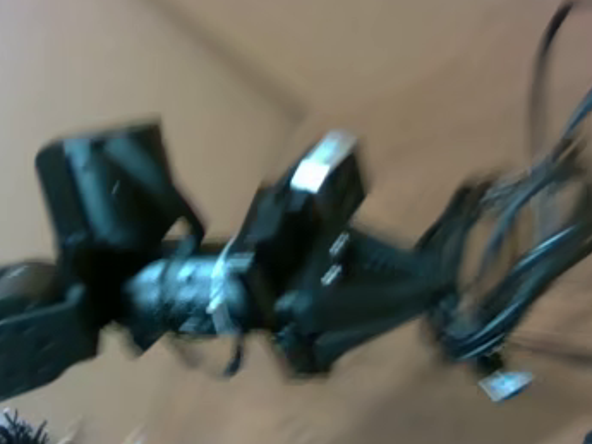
Prompt: distance camera the spot at (x=177, y=422)
(Unit: cm)
Response: 81.0 centimetres

Prompt: Checking: how far is the spot at (x=16, y=19) from my camera right now? (Unit: cm)
Response: 97.9 centimetres

Prompt: How far back from the lens is the spot at (x=359, y=88)? (Unit: cm)
Response: 95.1 centimetres

